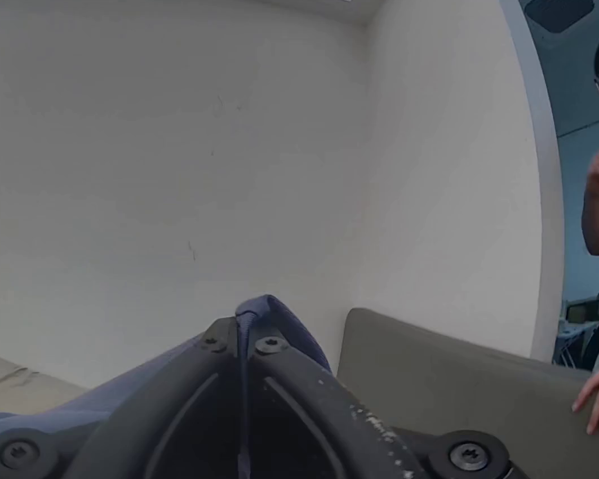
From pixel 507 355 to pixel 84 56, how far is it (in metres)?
1.774

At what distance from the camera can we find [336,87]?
1335mm

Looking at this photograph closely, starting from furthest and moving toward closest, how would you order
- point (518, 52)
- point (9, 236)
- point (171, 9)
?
point (171, 9) → point (9, 236) → point (518, 52)

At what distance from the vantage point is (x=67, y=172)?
3.326ft

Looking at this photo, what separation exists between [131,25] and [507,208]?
1586 millimetres

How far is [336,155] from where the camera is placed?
52.00 inches

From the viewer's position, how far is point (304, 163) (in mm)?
1281

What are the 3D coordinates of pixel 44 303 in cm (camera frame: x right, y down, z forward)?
(-97.7, 30.1, 98.0)

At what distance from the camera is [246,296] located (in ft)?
3.963

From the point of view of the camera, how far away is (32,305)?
96.3 cm

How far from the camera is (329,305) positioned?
1.299 meters

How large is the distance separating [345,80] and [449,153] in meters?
0.729

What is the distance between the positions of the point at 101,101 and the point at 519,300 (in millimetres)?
1532

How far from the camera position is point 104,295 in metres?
1.055

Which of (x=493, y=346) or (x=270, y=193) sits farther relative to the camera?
(x=270, y=193)

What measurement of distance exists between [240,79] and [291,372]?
53.41 inches

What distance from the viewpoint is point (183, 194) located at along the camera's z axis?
114.7cm

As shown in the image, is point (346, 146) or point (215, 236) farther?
point (346, 146)

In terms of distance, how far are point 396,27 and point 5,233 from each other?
1.864 meters

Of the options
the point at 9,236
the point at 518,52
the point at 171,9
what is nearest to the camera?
the point at 518,52

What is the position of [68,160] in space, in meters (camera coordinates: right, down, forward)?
(-0.913, -0.283, 1.013)

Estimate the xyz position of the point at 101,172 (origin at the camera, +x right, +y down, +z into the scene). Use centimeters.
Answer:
(-76.6, -23.9, 105.5)

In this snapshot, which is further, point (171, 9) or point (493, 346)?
point (171, 9)
